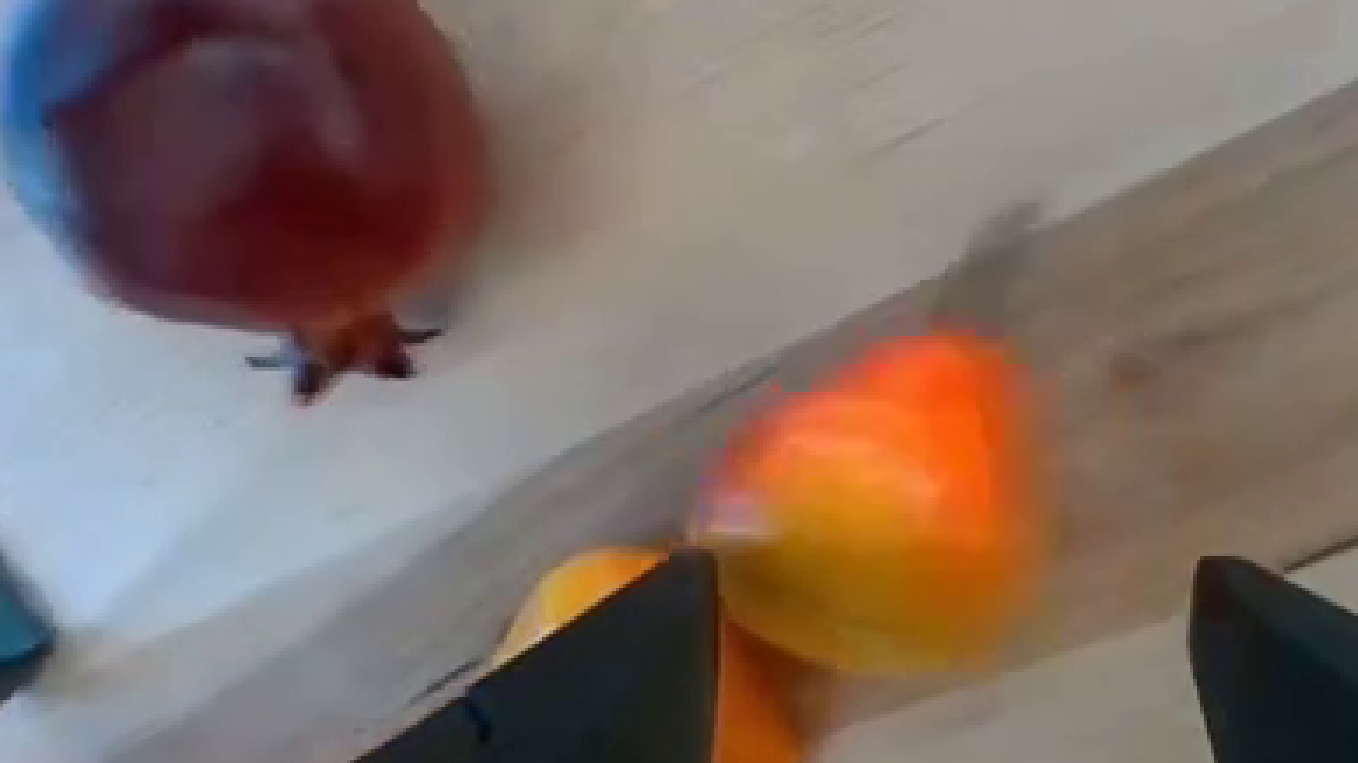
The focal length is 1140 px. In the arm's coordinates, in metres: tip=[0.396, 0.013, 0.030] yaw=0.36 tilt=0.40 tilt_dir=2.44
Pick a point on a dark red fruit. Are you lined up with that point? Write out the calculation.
Dark red fruit: at (232, 92)
Spot straight below the gripper: (951, 610)
Error right in the image ≈ -0.071 m
Error up in the image ≈ 0.051 m
Image right, in the arm's axes = (cos(yaw), sin(yaw)) = (cos(0.36), sin(0.36)) = (0.936, 0.352)
Image up, in the arm's axes = (-sin(yaw), cos(yaw)) = (-0.352, 0.936)
Move = error right × image right + error up × image up = -0.071 × (0.936, 0.352) + 0.051 × (-0.352, 0.936) = (-0.084, 0.023) m
New position = tip + move = (0.396, 0.013) + (-0.084, 0.023) = (0.312, 0.036) m
Length of the move = √((-0.084)² + 0.023²) = 0.087 m
Lined up (within 0.02 m)? 0.087 ≥ 0.02, so no
